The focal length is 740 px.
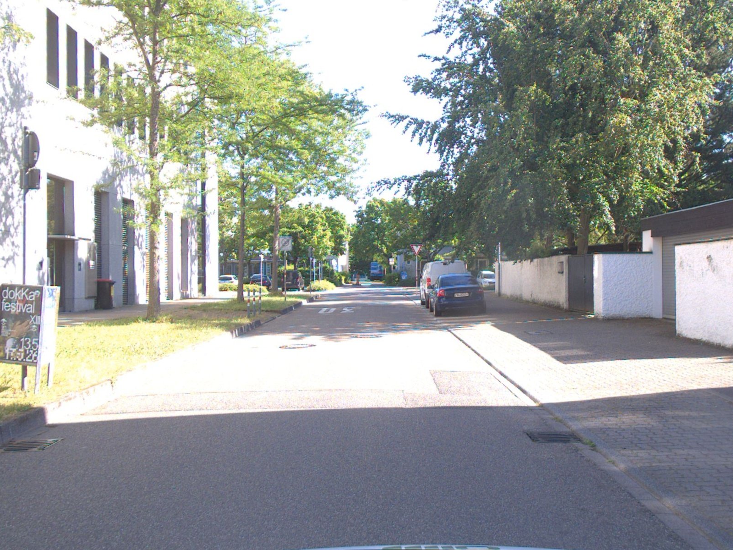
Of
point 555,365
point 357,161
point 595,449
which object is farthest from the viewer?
point 357,161

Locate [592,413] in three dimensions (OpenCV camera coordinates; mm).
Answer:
(2490, 1456, 8057)

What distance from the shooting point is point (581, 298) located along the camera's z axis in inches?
924

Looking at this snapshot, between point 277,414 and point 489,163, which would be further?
point 489,163

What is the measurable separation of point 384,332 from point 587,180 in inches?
376

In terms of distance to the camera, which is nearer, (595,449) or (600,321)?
(595,449)

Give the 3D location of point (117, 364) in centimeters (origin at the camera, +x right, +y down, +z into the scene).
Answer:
(-379, 130, 1148)

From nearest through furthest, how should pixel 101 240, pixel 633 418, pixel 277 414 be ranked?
pixel 633 418 < pixel 277 414 < pixel 101 240

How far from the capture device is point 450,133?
23.9 m

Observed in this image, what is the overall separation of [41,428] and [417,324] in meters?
15.0

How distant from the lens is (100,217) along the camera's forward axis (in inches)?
1126

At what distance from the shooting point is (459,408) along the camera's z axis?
8.55 meters

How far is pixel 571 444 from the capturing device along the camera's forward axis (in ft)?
22.3

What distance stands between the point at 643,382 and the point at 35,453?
7.28m

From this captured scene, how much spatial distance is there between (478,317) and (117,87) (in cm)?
1299

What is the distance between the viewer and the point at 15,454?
6783 millimetres

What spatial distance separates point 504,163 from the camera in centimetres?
2249

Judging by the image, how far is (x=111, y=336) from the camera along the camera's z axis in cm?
1577

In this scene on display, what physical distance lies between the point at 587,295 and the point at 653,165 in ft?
14.6

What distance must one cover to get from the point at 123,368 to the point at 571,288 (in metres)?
16.9

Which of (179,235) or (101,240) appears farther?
(179,235)

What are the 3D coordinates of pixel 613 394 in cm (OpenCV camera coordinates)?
(307, 142, 906)

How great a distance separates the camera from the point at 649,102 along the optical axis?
2225 centimetres
